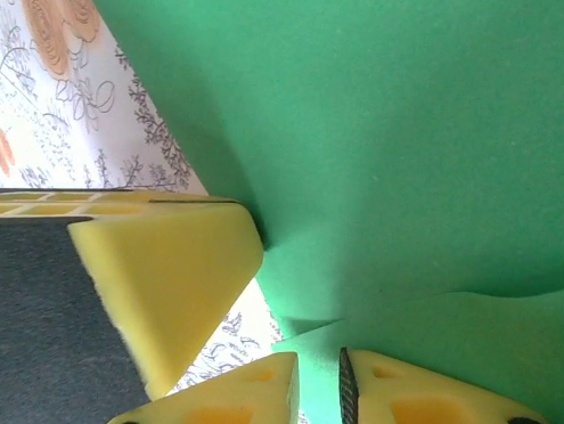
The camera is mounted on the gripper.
Q1. The spot at (52, 284) and the spot at (116, 48): distance?
(a) 83 mm (b) 137 mm
A1. a

Q2. From where the camera stands, is the spot at (495, 350) or the spot at (203, 317) closer?
(a) the spot at (495, 350) (b) the spot at (203, 317)
A2. a

Q3. what is distance of the spot at (52, 284) to the camera
(a) 18 mm (b) 29 mm (c) 47 mm (d) 75 mm
A3. d

Q4. How far off is the spot at (215, 417) from whoever took this picture?
(a) 72 mm (b) 43 mm
A4. a

Q5. Identify the one closer to the camera: the spot at (116, 48) or the spot at (368, 83).
(a) the spot at (368, 83) (b) the spot at (116, 48)
A5. a

Q6. Along the viewing direction, how far away is the spot at (275, 266)?
(a) 63 mm (b) 107 mm
A6. b

Q7. Any idea how far the spot at (203, 317) is from the spot at (275, 266)?
(a) 85 mm (b) 45 mm (c) 24 mm (d) 159 mm
A7. c

